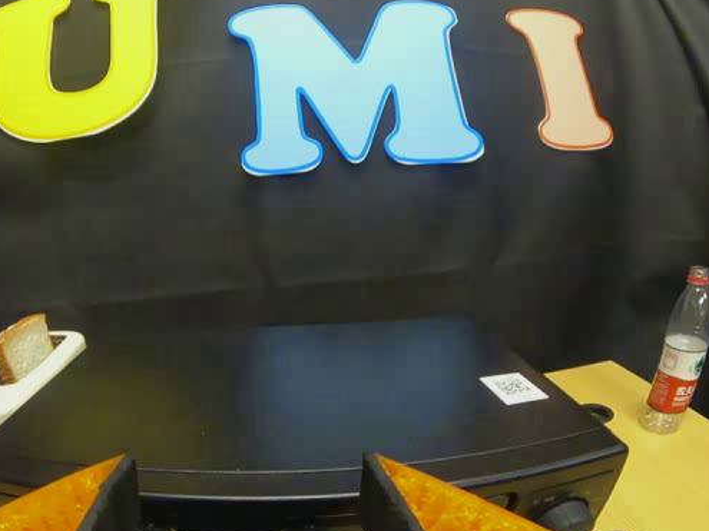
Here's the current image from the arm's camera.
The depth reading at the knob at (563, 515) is one hundred fifty-six millimetres.
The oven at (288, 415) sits two hundred eighteen millimetres from the camera.
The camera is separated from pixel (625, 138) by six hundred seventy-nine millimetres.
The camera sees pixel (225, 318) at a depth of five hundred seventy-eight millimetres.
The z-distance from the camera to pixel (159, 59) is four hundred ninety-nine millimetres.
